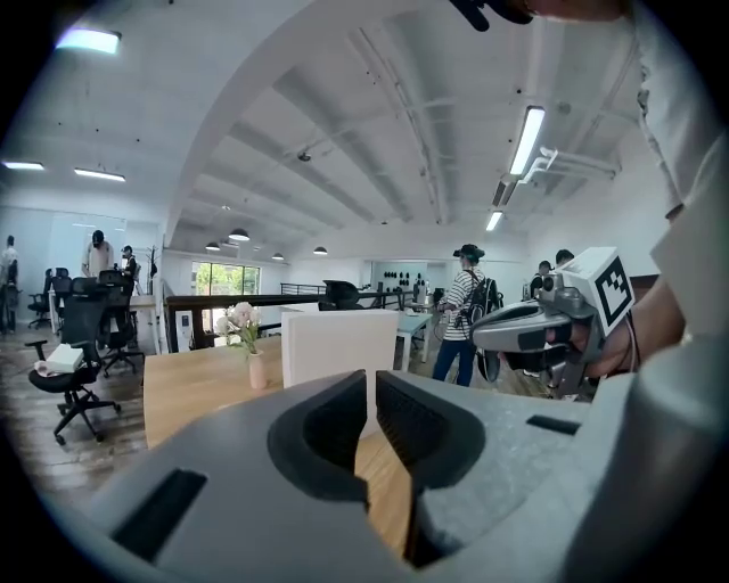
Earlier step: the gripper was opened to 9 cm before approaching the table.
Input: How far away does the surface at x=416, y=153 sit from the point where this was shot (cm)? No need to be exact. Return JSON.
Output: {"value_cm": 266}
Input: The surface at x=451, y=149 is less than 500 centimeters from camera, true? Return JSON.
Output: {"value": true}
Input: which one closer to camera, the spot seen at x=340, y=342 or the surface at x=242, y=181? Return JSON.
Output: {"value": "spot seen at x=340, y=342"}
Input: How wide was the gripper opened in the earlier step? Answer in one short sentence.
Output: The gripper was opened to 9 cm.
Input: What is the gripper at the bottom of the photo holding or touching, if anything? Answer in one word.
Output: Unsure
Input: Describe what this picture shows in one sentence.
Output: A fisheye view from a gripper shows a bright open office with a wooden table, a white box-like object, a vase of pale flowers, black office chairs and several people in the background.
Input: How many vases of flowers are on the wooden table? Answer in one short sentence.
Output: There is one vase of flowers on the wooden table.
